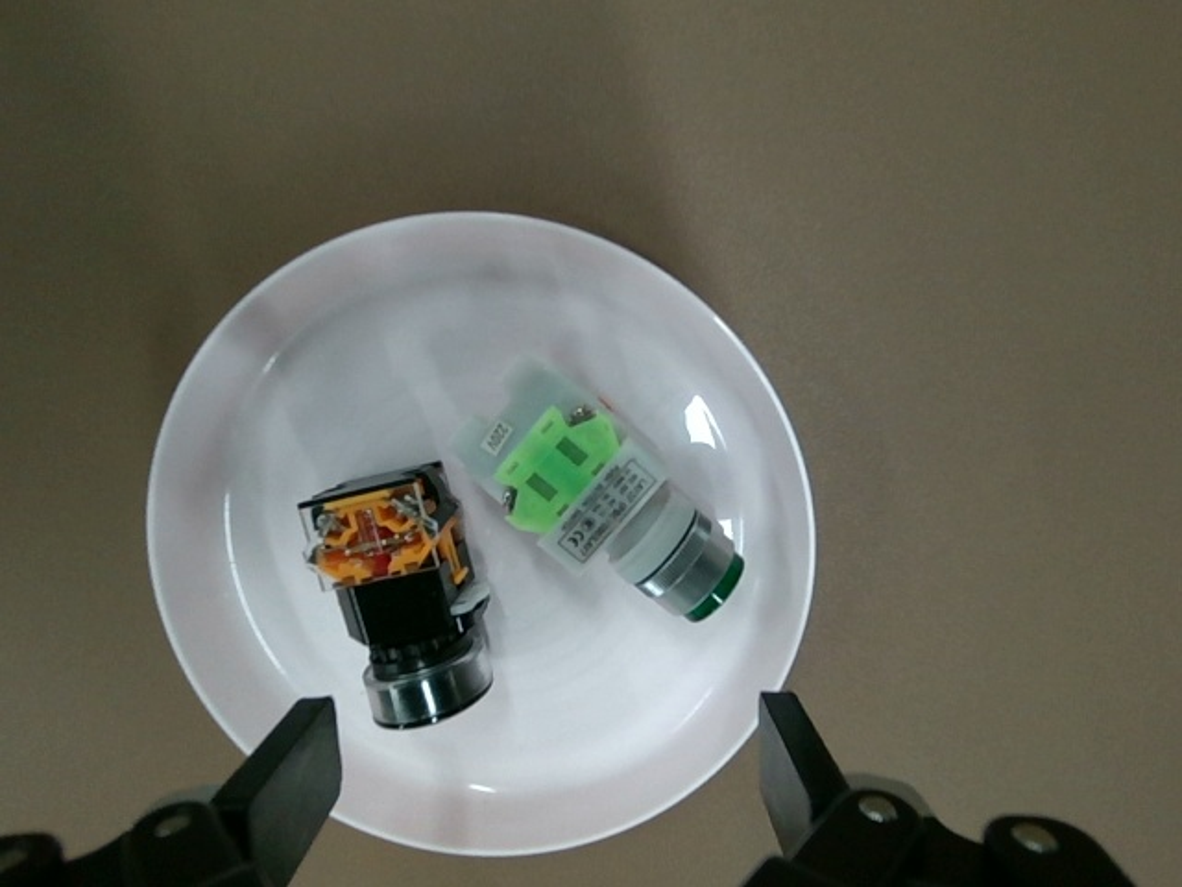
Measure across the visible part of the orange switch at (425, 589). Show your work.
Physical size ~ 3.7 cm
Edges: (345, 617), (474, 573)
Size in the image = sqrt((474 - 345)**2 + (617 - 573)**2) = 136 px
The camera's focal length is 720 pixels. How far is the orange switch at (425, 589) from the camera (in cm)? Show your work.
Distance from the camera = focal length * physical size / size in the image = 720 * 3.7 / 136 = 19.6 cm
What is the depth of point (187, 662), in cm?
20.2
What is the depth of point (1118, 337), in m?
0.199
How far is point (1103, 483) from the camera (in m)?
0.206
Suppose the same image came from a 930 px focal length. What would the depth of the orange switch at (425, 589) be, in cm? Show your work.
Distance from the camera = focal length * physical size / size in the image = 930 * 3.7 / 136 = 25.3 cm
